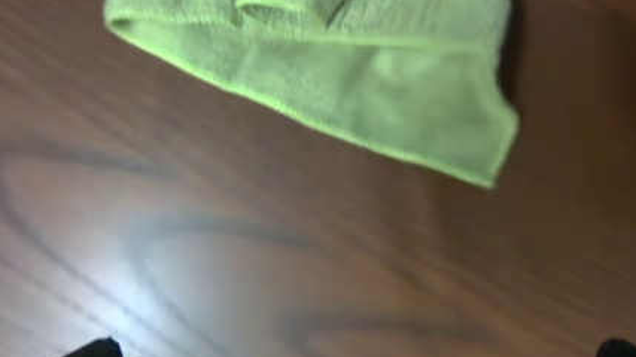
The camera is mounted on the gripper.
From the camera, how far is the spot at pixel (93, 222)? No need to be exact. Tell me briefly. Depth: 265 millimetres.
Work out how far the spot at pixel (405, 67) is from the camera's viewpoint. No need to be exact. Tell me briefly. Roughly 252 millimetres from the viewpoint.
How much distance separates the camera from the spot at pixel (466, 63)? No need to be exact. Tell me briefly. 247 millimetres.
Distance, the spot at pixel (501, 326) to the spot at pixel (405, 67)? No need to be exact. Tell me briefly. About 146 millimetres, straight-line.
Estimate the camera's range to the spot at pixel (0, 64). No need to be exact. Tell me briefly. Around 272 millimetres.
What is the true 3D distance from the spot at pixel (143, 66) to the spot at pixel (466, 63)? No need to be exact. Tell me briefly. Around 170 millimetres.
